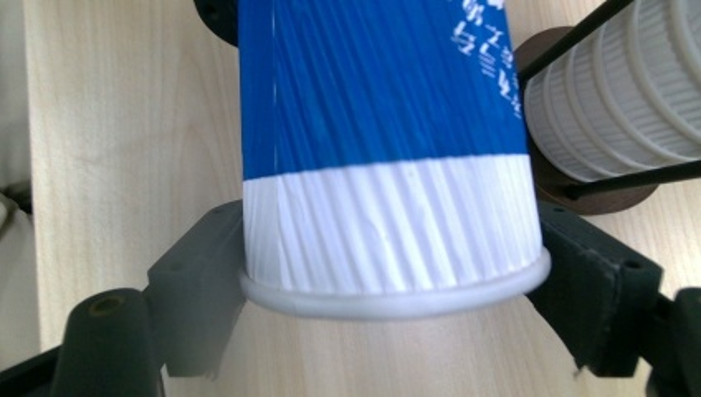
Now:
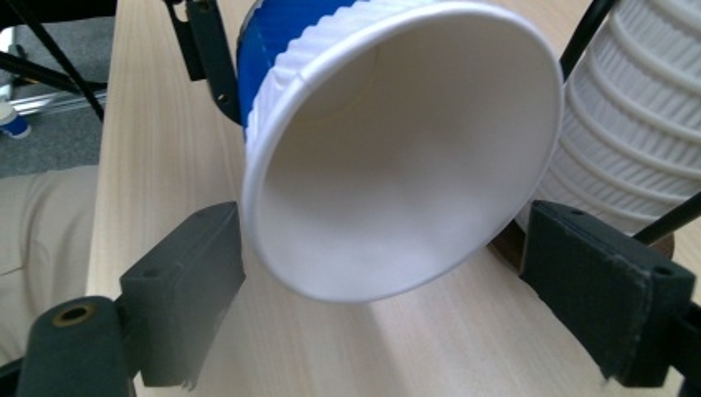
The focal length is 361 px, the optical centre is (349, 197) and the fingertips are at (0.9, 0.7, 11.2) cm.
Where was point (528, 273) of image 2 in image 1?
[552, 241]
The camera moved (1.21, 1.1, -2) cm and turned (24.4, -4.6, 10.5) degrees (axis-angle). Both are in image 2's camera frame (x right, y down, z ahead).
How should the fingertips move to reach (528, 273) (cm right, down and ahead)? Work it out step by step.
Match in image 1: (552, 241)
Lens distortion: small
With the camera's turn undone = (552, 241) rotated by (-24.4, 4.6, -10.5) degrees = (646, 371)
Disparity in x = 646 - 528 = 118 px
Pixels from centre = 646 - 349 = 297 px
Depth = (focal length * move right - pixels from centre * move ahead) / disparity = (361 * 1.21 - 297 * (-2)) / 118 = (436.81 - (-594)) / 118 = 1030.81 / 118 = 8.7 cm
Right of the camera = (x - centre x) * depth / focal length = (528 - 349) * 8.7 / 361 = 4.3 cm
Down from the camera = (y - centre y) * depth / focal length = (273 - 197) * 8.7 / 361 = 1.8 cm
From the fingertips = (right, down, depth) - fingertips = (4.3, 1.8, 8.7) - (0.9, 0.7, 11.2) = (3.4, 1.1, -2.5) cm
If I closed now, would that point be between the fingertips? maybe
